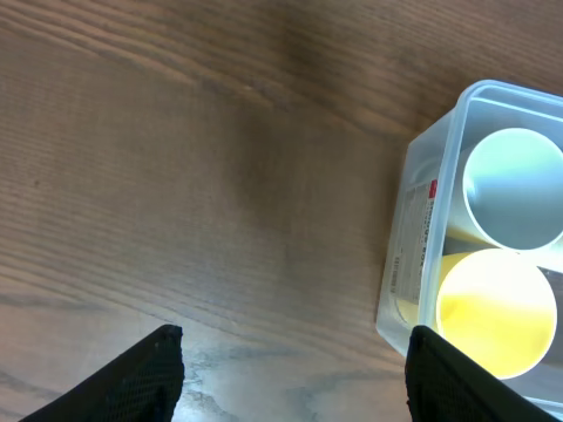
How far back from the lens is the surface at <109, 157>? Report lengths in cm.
about 28.8cm
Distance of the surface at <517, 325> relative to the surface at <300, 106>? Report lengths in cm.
about 21.7cm
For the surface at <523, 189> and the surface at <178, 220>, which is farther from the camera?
the surface at <178, 220>
